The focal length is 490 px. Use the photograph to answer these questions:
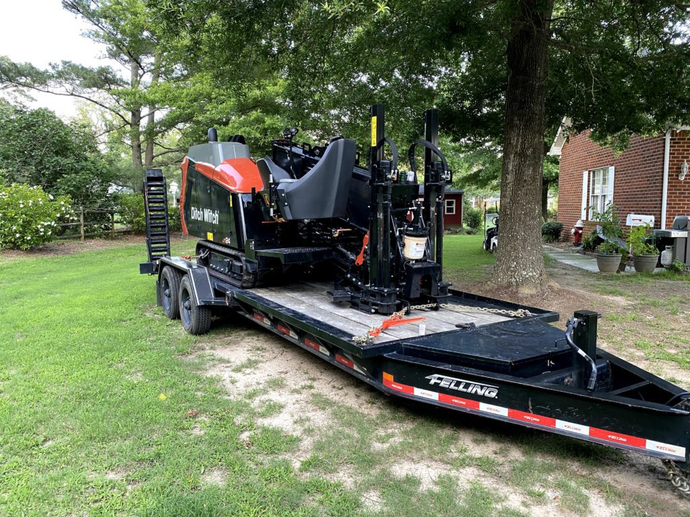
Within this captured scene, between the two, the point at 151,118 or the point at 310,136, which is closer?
the point at 310,136

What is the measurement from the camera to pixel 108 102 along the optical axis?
23.2 meters

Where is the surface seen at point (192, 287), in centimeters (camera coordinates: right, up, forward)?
(-182, -34, 586)

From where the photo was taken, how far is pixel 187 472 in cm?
299

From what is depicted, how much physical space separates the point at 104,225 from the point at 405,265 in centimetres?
1649

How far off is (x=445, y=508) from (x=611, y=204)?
12.2m

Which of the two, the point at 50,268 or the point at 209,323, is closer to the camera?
the point at 209,323

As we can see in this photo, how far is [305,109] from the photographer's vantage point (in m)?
9.30

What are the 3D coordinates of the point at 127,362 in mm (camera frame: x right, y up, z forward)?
(-2231, -1065, 5020)

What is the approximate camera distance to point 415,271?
4281 millimetres

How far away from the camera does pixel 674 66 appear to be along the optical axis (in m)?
6.99

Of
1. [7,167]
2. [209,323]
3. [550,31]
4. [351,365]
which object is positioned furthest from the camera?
[7,167]

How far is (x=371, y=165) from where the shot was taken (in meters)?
4.11

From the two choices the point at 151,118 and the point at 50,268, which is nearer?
the point at 50,268

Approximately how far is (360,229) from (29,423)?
11.3ft

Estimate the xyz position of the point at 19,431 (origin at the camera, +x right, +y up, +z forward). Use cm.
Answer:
(-235, -125, 354)

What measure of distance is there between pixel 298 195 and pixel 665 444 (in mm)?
3525

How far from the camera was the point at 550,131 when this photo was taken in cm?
1076

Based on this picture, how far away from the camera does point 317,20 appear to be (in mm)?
6773

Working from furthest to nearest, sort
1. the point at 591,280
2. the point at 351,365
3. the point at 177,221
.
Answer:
1. the point at 177,221
2. the point at 591,280
3. the point at 351,365

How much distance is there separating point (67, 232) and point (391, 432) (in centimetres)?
1685

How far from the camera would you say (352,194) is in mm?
5441

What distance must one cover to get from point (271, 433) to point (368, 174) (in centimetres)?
289
